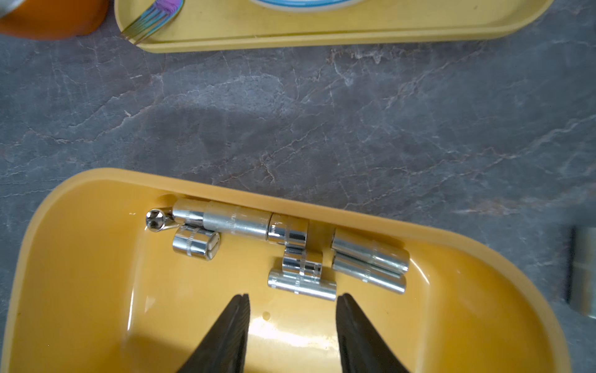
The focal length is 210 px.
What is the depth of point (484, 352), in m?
0.10
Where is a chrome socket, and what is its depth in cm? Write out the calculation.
Pixel: (348, 266)
Edges: (333, 260), (405, 286)
Size in the image = √((405 - 333)² + (286 - 260)²) = 77 px
Physical size ≈ 4.7 cm
Depth = focal length × physical size / size in the image = 210 × 4.7 / 77 = 12.8 cm
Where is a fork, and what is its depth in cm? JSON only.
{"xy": [154, 13], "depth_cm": 16.9}
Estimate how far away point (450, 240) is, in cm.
8.0
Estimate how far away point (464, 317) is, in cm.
11.4
